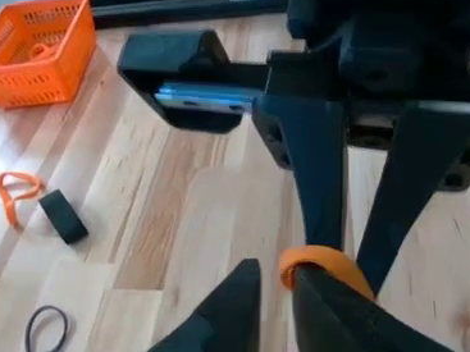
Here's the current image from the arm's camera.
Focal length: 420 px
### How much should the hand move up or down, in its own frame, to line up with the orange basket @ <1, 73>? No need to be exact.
Move the gripper 4 cm up.

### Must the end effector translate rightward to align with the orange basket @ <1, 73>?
No.

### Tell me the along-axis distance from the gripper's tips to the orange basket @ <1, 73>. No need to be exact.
33 cm along the approach axis.

